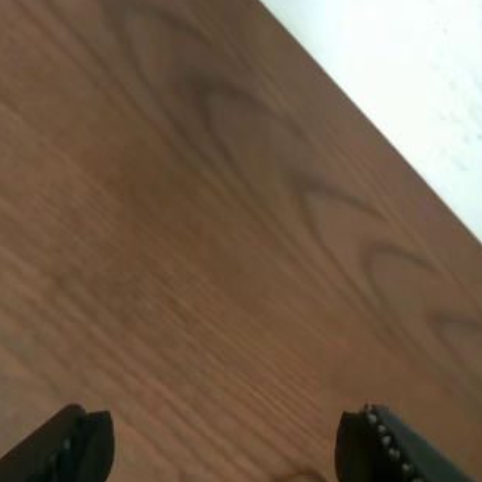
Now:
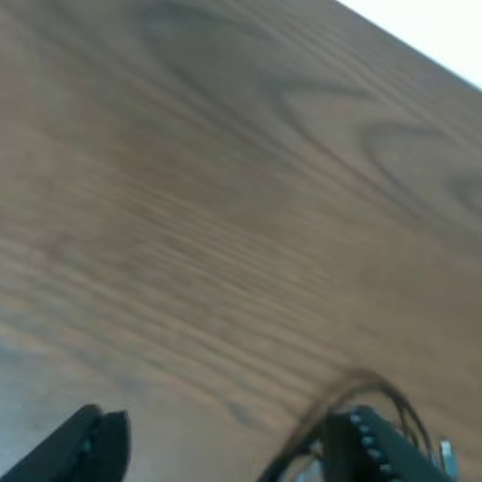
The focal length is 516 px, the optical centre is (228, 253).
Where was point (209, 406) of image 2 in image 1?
[161, 470]
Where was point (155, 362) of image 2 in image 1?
[124, 414]
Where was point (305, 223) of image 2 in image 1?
[295, 316]
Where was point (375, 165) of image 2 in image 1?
[369, 279]
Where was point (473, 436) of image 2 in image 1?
out of view
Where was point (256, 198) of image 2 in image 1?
[258, 281]
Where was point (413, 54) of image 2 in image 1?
[425, 189]
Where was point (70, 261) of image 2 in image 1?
[73, 295]
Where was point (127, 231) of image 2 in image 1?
[134, 281]
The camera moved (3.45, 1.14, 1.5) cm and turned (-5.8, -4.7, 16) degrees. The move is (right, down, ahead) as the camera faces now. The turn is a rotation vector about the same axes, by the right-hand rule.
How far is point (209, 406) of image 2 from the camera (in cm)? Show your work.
Same point in image 1: (161, 470)
Lens distortion: small
Without the rotation = (161, 470) rotated by (5.8, 4.7, -16) degrees = (258, 415)
Disparity in x = 258 - 209 = 49 px
Pixels from centre = 258 - 228 = 30 px
Depth = (focal length * move right - pixels from centre * move ahead) / disparity = (516 * 3.45 - 30 * 1.5) / 49 = (1780.2 - 45) / 49 = 1735.2 / 49 = 35.4 cm
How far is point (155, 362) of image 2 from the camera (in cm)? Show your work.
Same point in image 1: (124, 414)
Lens distortion: small
Without the rotation = (124, 414) rotated by (5.8, 4.7, -16) degrees = (208, 373)
Disparity in x = 208 - 155 = 53 px
Pixels from centre = 208 - 228 = -20 px
Depth = (focal length * move right - pixels from centre * move ahead) / disparity = (516 * 3.45 - (-20) * 1.5) / 53 = (1780.2 - (-30)) / 53 = 1810.2 / 53 = 34.2 cm
